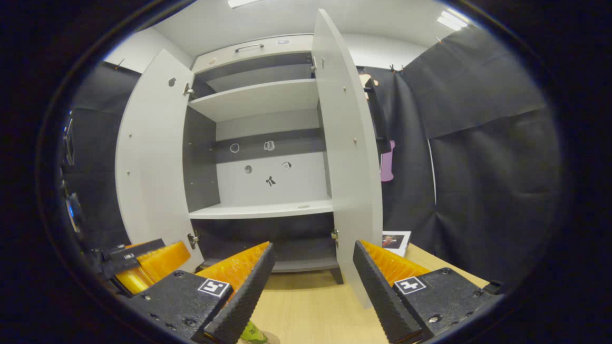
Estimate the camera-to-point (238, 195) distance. 781 mm
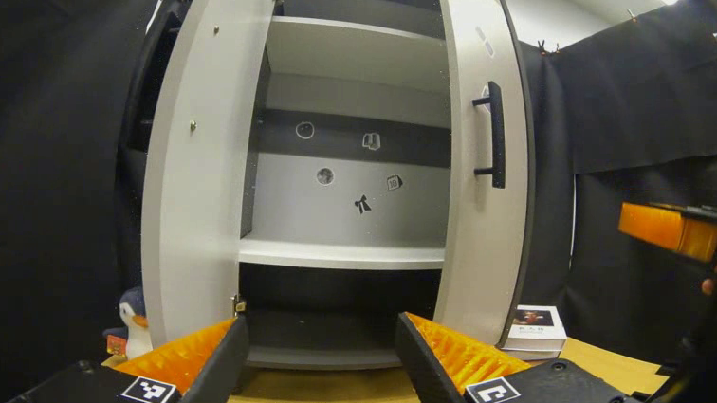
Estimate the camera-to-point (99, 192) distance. 593 mm
